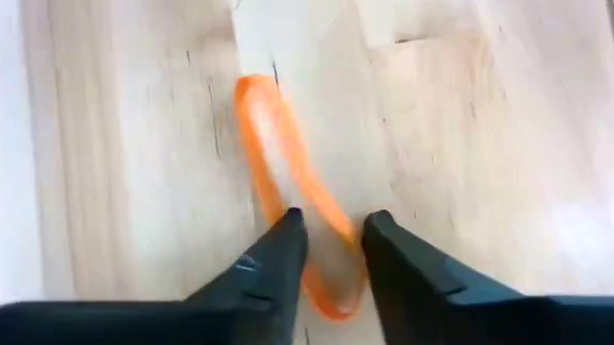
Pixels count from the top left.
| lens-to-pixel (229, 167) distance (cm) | 9.2 |
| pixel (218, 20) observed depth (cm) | 10.4 |
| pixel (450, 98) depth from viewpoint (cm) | 10.1 |
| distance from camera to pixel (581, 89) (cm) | 10.2 |
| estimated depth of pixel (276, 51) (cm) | 10.0 |
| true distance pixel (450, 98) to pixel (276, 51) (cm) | 5.3 |
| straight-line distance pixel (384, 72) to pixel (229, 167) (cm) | 5.2 |
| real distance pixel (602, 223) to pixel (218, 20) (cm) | 12.5 |
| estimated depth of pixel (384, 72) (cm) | 10.0 |
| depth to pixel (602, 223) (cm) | 9.5 |
